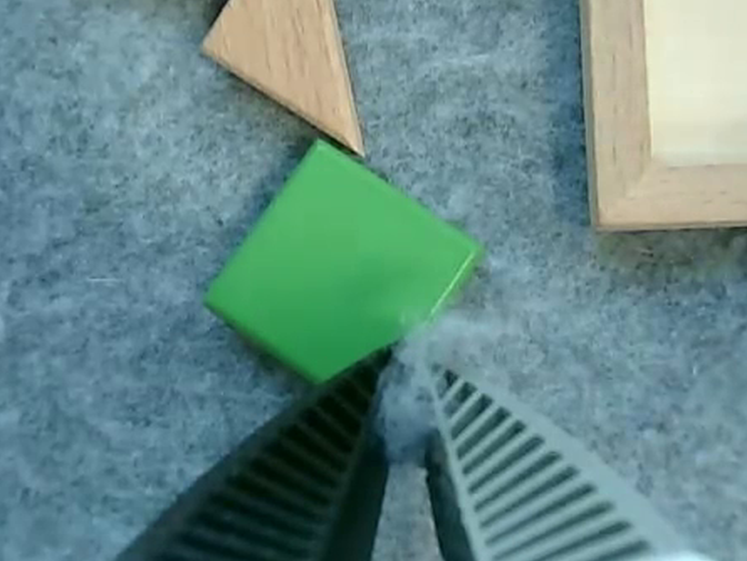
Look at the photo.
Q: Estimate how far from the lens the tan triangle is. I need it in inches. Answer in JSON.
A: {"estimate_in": 5.3}
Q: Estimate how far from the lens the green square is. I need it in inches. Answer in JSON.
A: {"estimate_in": 5.1}
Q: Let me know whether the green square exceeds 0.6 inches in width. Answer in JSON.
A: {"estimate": true}
